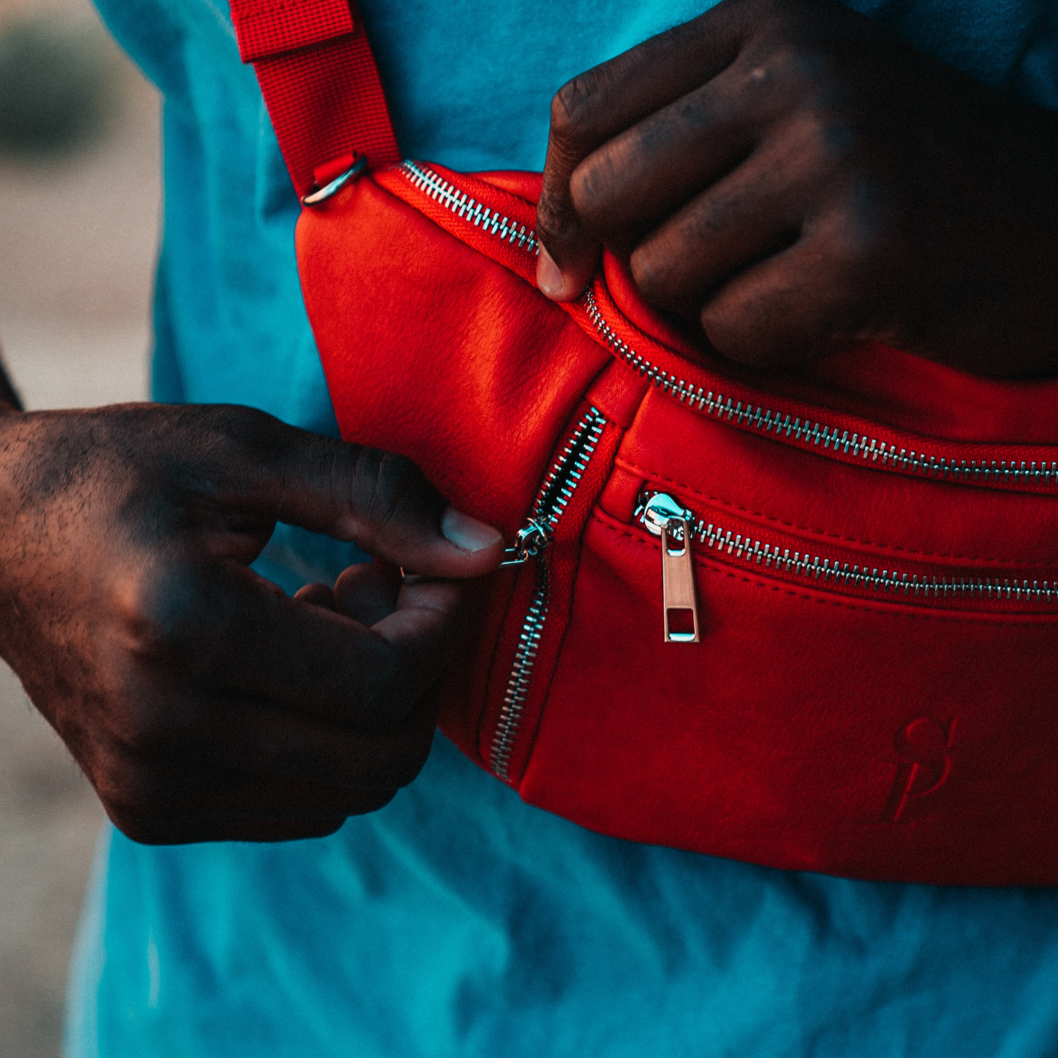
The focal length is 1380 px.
Query: Camera distance of the metal strap buckle? Answer in a sentence.
Result: The range from the camera to the metal strap buckle is 34.5 cm.
Query: camera to the zipper slider near 674,565 distance pls
Answer in a sentence.
Result: The zipper slider near 674,565 is at a depth of 32.8 cm.
Query: Find the distance between the embossed logo on leather and the camera. Answer in a sentence.
Result: The distance between the lens and the embossed logo on leather is 34.4 cm.
Query: how long is the thing, the embossed logo on leather
Answer in a sentence.
Result: Taking its longest dimension, the embossed logo on leather measures about 2.7 cm.
